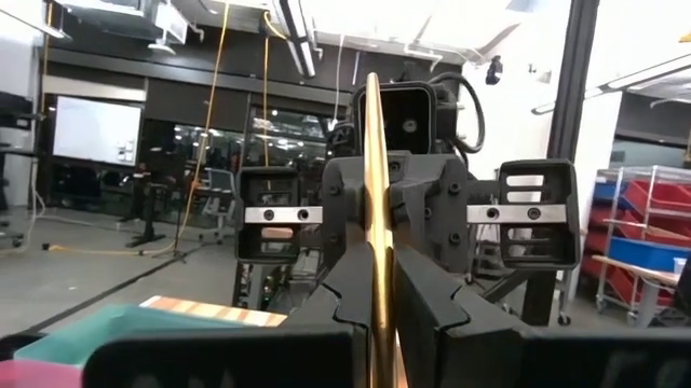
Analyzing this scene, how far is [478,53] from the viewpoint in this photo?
4.267 m

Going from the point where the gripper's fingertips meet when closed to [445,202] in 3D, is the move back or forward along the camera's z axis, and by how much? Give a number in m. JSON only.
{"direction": "forward", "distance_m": 0.055}

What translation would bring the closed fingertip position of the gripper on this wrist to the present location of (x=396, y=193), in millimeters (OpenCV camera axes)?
(6, -20, 6)

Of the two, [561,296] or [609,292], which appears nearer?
[561,296]

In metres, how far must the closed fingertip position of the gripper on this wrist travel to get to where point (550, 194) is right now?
0.123

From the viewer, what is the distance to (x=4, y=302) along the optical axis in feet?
7.464

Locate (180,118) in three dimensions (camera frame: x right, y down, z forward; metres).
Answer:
(-2.020, -0.952, 4.171)

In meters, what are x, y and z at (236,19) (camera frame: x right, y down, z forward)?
(-1.322, -2.093, 4.089)

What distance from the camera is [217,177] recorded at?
159.59 inches

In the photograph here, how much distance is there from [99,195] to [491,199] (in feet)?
17.597

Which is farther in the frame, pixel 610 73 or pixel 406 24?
pixel 406 24

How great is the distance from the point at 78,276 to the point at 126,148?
63.67 inches

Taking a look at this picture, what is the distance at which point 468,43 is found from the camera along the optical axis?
4128 mm

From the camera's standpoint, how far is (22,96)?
11.359 feet

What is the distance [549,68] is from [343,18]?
2544mm

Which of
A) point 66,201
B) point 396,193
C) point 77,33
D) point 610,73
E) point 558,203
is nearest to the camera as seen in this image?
point 396,193

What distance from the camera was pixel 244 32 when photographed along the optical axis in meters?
4.283

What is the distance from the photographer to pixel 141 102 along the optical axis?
162.30 inches

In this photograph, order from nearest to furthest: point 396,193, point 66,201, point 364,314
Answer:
point 364,314, point 396,193, point 66,201

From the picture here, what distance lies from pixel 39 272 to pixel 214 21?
3191mm

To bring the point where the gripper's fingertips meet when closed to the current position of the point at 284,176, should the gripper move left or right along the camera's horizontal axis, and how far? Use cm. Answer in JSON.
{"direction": "left", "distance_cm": 4.9}

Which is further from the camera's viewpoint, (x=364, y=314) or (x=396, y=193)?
(x=396, y=193)

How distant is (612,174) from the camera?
13.248 ft

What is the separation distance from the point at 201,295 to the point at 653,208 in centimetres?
450.2

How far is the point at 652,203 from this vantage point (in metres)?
3.649

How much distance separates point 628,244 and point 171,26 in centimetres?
526.2

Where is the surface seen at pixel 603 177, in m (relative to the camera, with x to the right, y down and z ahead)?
(3.015, -0.237, 4.110)
